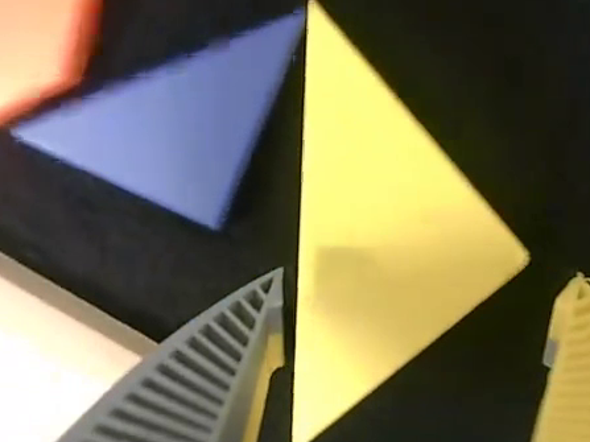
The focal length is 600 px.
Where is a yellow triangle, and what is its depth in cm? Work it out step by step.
Pixel: (390, 257)
Endpoints: (299, 224), (510, 232)
Apparent span = √((510 − 299)² + (232 − 224)²) = 211 px
Real span ≈ 4.6 cm
Distance = focal length × real span / apparent span = 600 × 4.6 / 211 = 13.1 cm
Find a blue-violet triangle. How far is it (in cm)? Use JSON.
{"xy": [177, 124], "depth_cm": 13.0}
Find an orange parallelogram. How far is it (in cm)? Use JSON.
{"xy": [24, 12], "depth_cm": 12.6}
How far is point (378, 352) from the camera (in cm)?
12.8
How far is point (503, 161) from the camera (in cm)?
13.3
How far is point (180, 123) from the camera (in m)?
0.130
